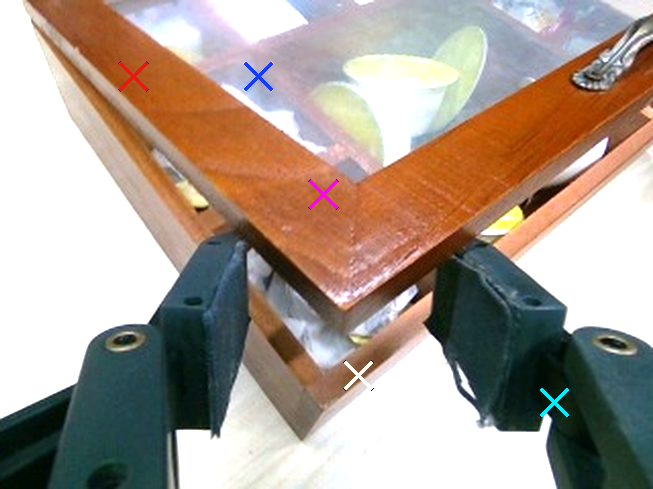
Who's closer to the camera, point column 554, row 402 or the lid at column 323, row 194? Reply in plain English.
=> Of point column 554, row 402 and the lid at column 323, row 194, the lower depth value goes to point column 554, row 402.
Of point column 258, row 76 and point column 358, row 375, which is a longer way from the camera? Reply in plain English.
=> As for point column 258, row 76 and point column 358, row 375, the farther away is point column 258, row 76.
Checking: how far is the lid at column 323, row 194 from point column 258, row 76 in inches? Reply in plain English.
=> The direct distance between the lid at column 323, row 194 and point column 258, row 76 works out to 4.1 in.
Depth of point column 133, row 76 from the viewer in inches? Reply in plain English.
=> The camera is separated from point column 133, row 76 by 4.9 in.
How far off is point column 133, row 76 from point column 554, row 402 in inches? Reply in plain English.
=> Measured point to point, point column 554, row 402 and point column 133, row 76 are 5.1 in apart.
